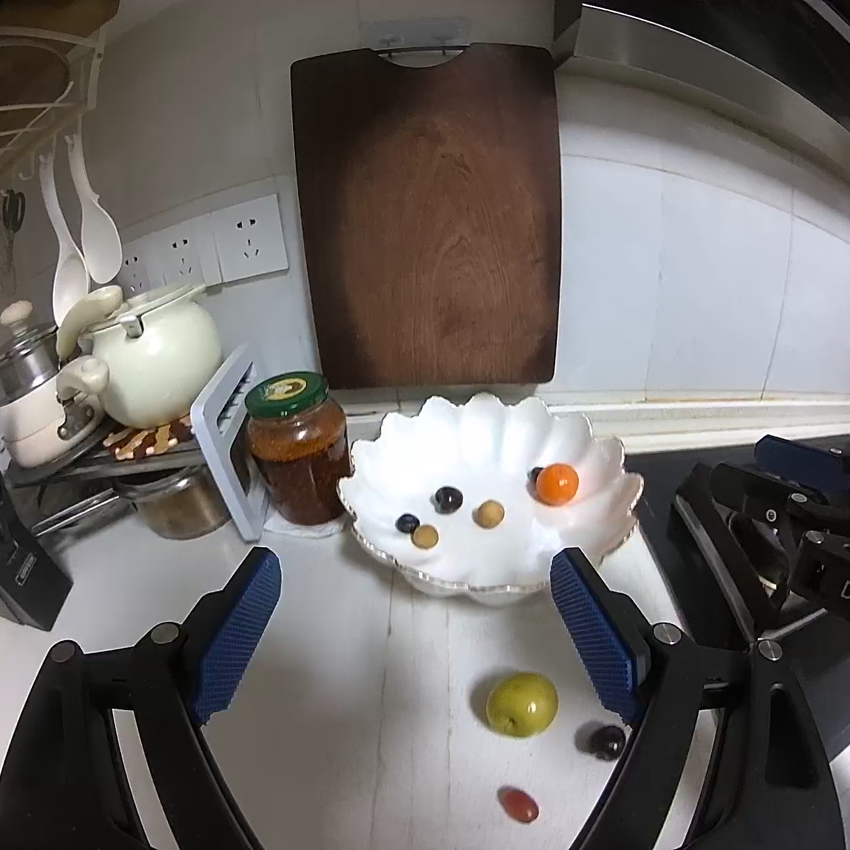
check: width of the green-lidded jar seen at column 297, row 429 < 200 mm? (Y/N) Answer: Y
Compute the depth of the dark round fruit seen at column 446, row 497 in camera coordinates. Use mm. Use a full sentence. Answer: The distance from the camera to the dark round fruit seen at column 446, row 497 is 398 mm.
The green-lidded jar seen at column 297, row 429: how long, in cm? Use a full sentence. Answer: Measured end to end, the green-lidded jar seen at column 297, row 429 is approximately 15.9 cm.
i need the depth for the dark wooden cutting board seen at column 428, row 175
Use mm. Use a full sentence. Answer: The dark wooden cutting board seen at column 428, row 175 is at a depth of 330 mm.
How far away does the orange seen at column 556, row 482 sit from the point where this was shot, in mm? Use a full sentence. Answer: The range from the camera to the orange seen at column 556, row 482 is 389 mm.
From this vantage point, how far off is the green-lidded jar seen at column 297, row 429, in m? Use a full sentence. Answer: The green-lidded jar seen at column 297, row 429 has a depth from the camera of 0.355 m.
